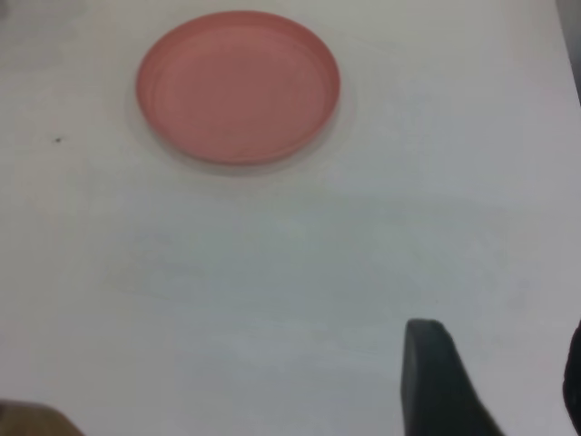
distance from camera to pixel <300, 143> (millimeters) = 534
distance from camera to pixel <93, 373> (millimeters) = 424
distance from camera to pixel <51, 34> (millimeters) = 618
